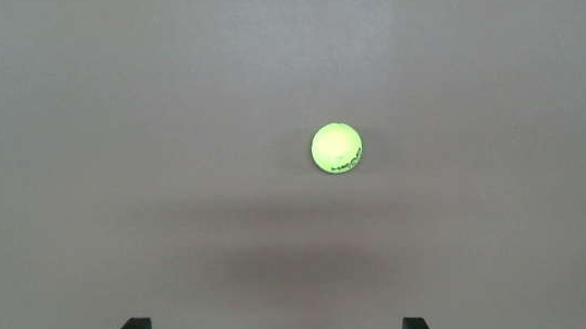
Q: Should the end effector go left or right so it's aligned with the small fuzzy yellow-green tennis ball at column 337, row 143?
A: right
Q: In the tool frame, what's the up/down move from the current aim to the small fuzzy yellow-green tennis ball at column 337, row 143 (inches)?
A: 2.2 up
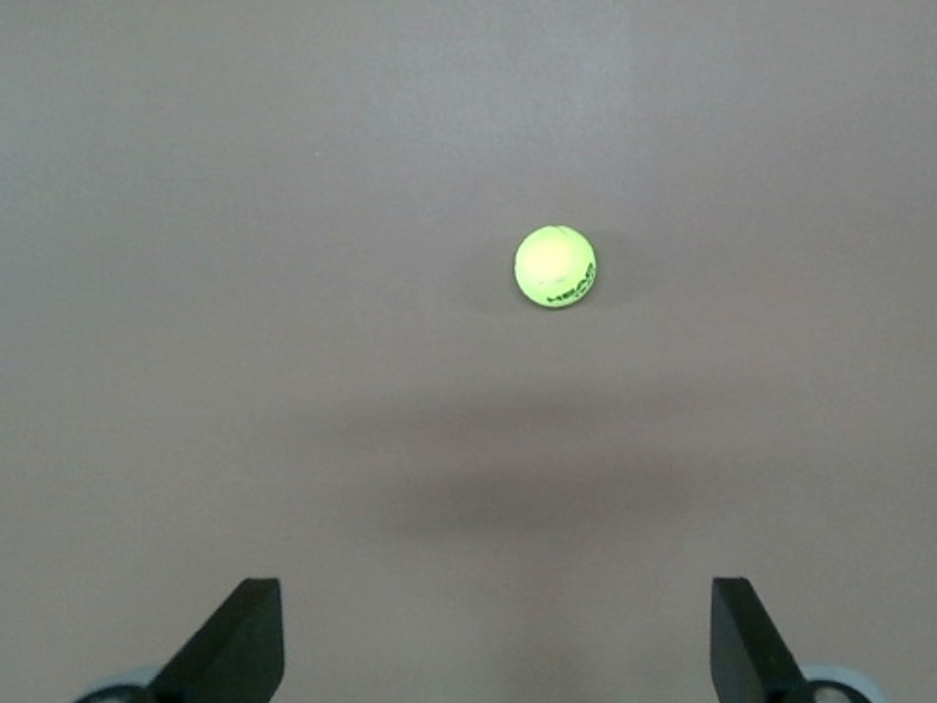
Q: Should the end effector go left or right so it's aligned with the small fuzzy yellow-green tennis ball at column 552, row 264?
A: right
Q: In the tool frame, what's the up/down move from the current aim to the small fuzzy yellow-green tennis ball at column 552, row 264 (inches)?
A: 2.6 up
